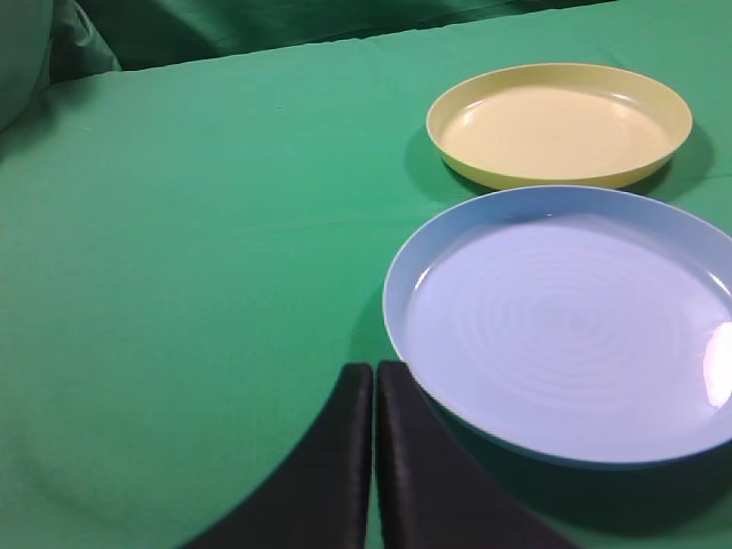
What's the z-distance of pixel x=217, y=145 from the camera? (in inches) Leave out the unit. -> 20.3
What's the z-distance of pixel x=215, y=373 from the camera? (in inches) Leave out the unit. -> 12.2
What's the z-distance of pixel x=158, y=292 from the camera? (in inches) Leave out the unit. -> 14.4
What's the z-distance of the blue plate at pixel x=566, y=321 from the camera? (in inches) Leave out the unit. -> 12.0
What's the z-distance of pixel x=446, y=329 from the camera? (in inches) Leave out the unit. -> 12.0
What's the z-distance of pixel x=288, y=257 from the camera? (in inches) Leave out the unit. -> 15.0
